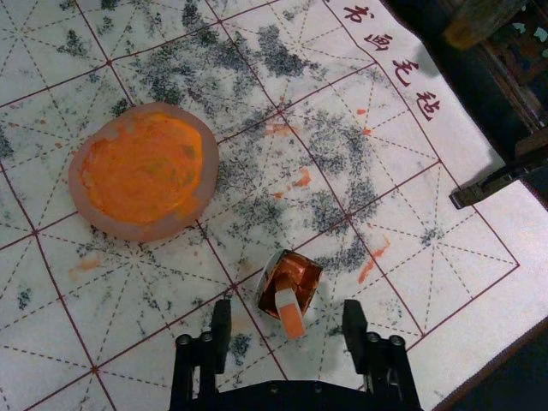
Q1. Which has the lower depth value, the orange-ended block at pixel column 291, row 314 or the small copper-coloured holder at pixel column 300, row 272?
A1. The orange-ended block.

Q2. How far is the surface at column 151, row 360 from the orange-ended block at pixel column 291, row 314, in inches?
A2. 4.2 in.

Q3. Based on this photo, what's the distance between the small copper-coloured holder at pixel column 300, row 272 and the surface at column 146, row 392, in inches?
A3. 4.8 in.

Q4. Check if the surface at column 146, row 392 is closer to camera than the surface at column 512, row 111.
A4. Yes.

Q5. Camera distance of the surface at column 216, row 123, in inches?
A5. 10.4 in.

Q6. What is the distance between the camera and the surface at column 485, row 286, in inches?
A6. 10.0 in.

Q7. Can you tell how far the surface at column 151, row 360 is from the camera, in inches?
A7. 8.4 in.

